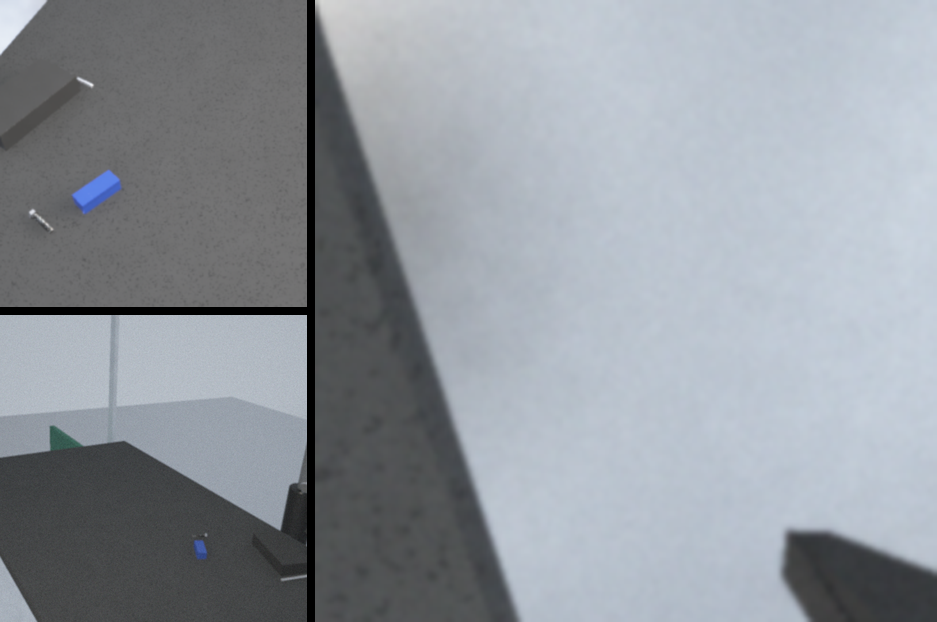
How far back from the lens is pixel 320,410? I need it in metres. 0.138 m
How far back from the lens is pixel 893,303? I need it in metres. 1.189 m
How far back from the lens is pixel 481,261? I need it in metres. 1.069 m
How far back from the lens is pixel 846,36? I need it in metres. 1.069 m
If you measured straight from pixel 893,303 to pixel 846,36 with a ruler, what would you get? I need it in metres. 0.284 m
